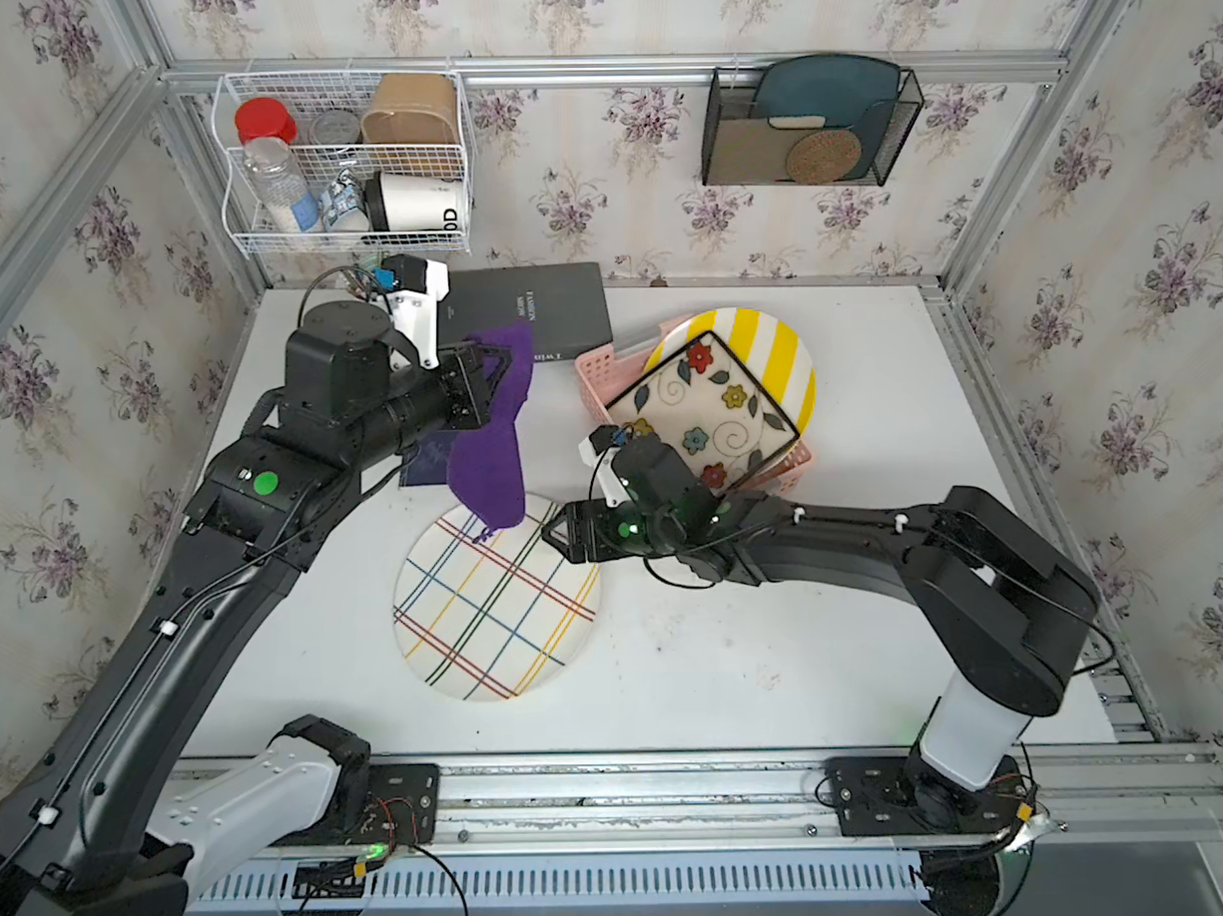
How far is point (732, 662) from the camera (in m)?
0.84
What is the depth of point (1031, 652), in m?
0.46
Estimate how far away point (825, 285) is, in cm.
126.0
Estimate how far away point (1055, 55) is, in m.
0.97
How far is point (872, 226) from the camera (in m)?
1.20
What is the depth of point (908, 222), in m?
1.20
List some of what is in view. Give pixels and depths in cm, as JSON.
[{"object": "teal plate in holder", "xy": [855, 94], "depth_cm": 96.1}, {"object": "round cork coaster", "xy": [820, 157], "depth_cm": 99.2}, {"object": "white cylindrical can", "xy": [395, 202], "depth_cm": 95.0}, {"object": "clear plastic bottle", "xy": [278, 187], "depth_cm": 93.8}, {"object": "white wire basket", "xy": [316, 163], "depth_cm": 95.4}, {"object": "brown paper box", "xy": [410, 108], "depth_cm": 89.0}]
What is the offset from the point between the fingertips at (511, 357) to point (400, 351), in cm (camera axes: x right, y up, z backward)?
-5.8, 0.6, 17.4
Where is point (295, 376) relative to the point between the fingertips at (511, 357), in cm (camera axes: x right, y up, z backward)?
-12.0, -1.0, 20.0
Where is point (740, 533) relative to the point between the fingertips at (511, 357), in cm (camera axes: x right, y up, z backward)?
20.1, -15.1, 4.3
